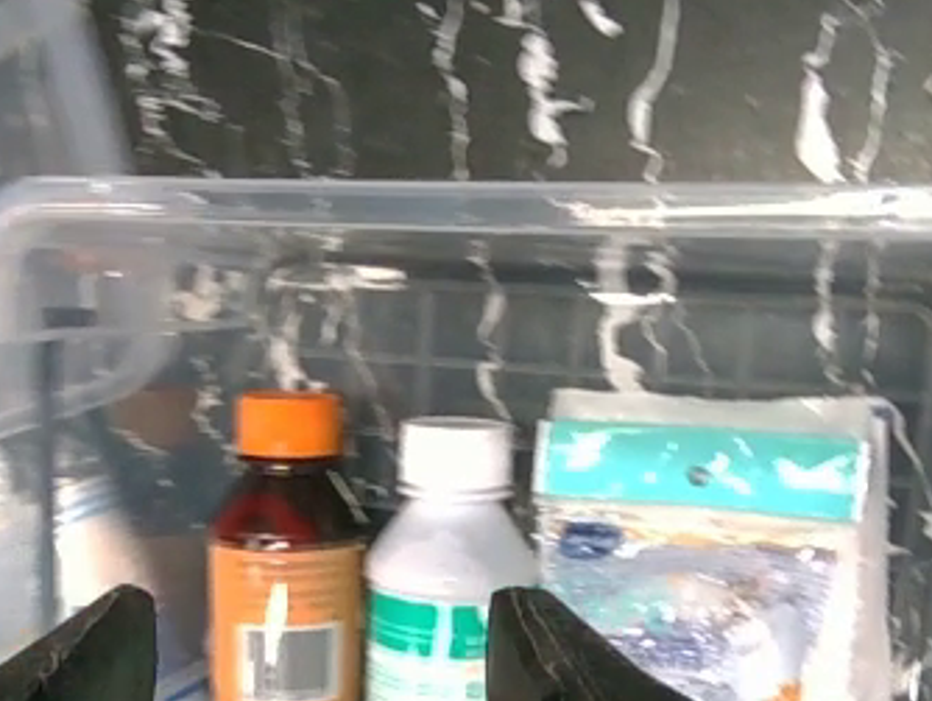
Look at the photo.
Question: which way to nudge the arm for the orange cap located at (274, 423), left or right
Answer: left

Question: Tell me how much farther the gripper must advance to line up with the orange cap located at (274, 423). Answer in centimetres. Digits only.
Answer: 12.0

